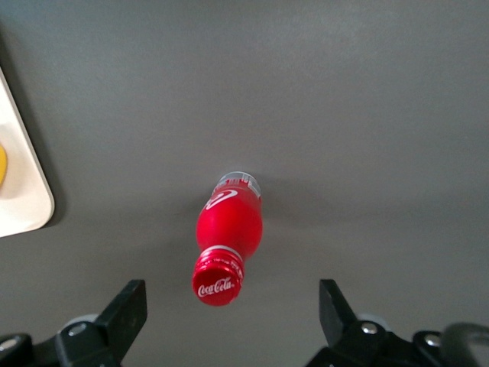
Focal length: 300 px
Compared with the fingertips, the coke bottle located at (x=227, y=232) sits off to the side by 3 millimetres left.
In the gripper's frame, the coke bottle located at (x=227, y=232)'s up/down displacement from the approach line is 20 millimetres up.
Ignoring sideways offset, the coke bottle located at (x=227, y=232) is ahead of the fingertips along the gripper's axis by 28 millimetres.
